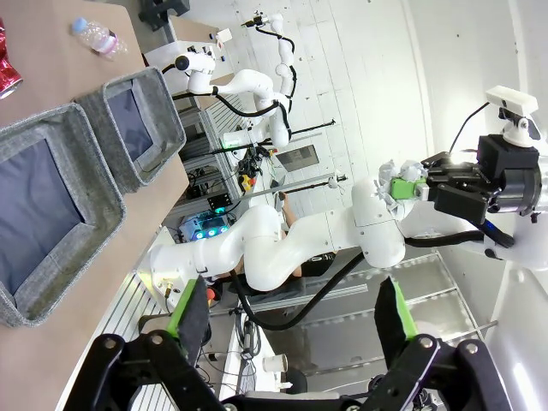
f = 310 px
Would the point at x=42, y=306 be more than 600 mm from the camera in this shot? Return a boolean.
Answer:
false
Need the farther of the point at x=108, y=115 and the point at x=525, y=187 from the camera.
Answer:
the point at x=108, y=115
the depth at the point at x=368, y=335?
Answer:
approx. 3091 mm
How far does the point at x=42, y=306 sit from the point at x=368, y=335?
Answer:
approx. 3297 mm
How much distance lies between the point at x=525, y=187 and the point at x=336, y=80, point to point?
Answer:
approx. 3146 mm
Give the depth of the point at x=336, y=80 relative to the camera.
Answer:
approx. 3081 mm
